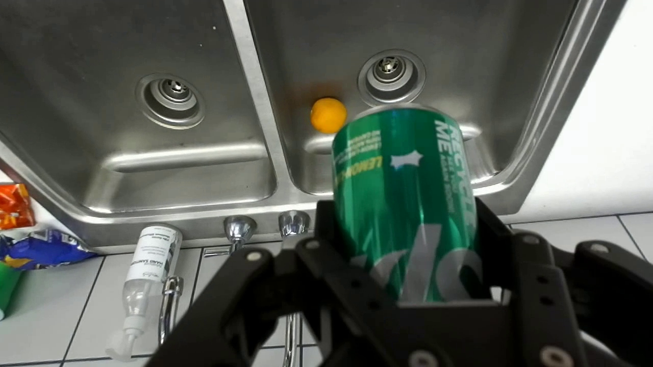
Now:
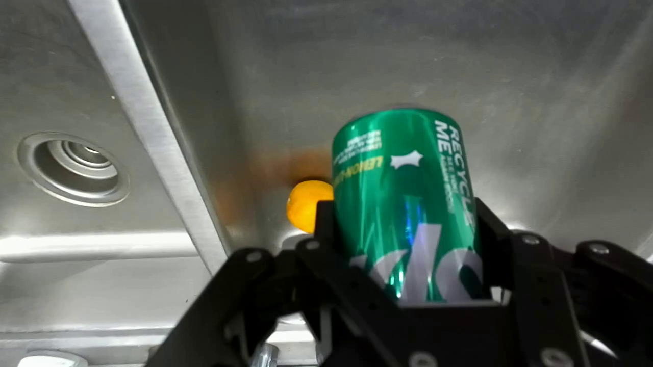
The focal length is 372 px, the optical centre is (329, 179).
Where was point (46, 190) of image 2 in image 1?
[149, 117]
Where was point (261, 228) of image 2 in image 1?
[294, 136]
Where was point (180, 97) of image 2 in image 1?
[260, 29]
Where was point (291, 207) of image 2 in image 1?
[313, 114]
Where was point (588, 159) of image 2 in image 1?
[505, 71]
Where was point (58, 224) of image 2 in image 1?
[155, 143]
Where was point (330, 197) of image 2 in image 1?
[339, 109]
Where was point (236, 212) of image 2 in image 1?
[282, 111]
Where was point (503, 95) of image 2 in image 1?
[446, 30]
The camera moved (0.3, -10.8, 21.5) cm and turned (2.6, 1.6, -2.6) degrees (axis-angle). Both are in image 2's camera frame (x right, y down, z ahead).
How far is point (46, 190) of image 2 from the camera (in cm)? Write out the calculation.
Match in image 1: (149, 117)
Lens distortion: small
Without the rotation = (149, 117) rotated by (-2.6, -1.6, 2.6) degrees = (140, 125)
Disparity in x = 140 − 46 = 94 px
Pixels from centre = 140 − 329 = -189 px
Depth = (focal length × move right − pixels from centre × move ahead) ÷ disparity = (372 × 0.3 − (-189) × 21.5) ÷ 94 = (111.6 − (-4063.5)) ÷ 94 = 4175.1 ÷ 94 = 44.4 cm
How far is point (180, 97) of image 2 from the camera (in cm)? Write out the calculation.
Match in image 1: (260, 29)
Lens distortion: small
Without the rotation = (260, 29) rotated by (-2.6, -1.6, 2.6) degrees = (257, 44)
Disparity in x = 257 − 180 = 77 px
Pixels from centre = 257 − 329 = -72 px
Depth = (focal length × move right − pixels from centre × move ahead) ÷ disparity = (372 × 0.3 − (-72) × 21.5) ÷ 77 = (111.6 − (-1548)) ÷ 77 = 1659.6 ÷ 77 = 21.6 cm
